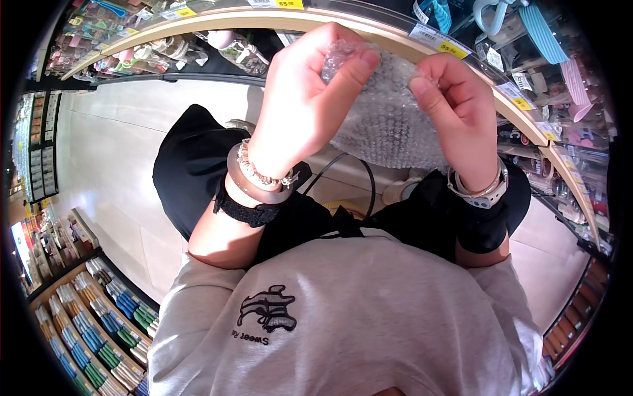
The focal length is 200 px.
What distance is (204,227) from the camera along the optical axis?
205mm

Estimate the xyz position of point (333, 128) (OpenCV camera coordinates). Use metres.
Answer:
(0.013, -0.037, 0.124)

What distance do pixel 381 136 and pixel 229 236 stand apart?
184 millimetres

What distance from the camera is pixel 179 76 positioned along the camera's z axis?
0.605 m

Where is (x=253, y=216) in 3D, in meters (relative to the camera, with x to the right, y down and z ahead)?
(-0.054, 0.026, 0.177)

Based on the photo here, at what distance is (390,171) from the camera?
669mm

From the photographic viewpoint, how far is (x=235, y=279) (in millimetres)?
202

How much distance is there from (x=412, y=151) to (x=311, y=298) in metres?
0.170

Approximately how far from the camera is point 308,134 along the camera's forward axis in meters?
0.122

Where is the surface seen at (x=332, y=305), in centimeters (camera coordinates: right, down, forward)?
(1.4, 8.8, 13.4)

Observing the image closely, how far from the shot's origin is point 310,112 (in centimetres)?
11.4

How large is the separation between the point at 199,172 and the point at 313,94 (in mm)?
189

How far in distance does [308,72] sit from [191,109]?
0.365m

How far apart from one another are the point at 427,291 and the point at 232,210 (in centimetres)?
19.5

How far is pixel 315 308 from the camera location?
0.137 metres

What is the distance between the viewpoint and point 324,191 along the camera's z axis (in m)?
0.732

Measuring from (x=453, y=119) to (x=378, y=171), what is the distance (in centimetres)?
58.2

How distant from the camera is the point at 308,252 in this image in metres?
0.205
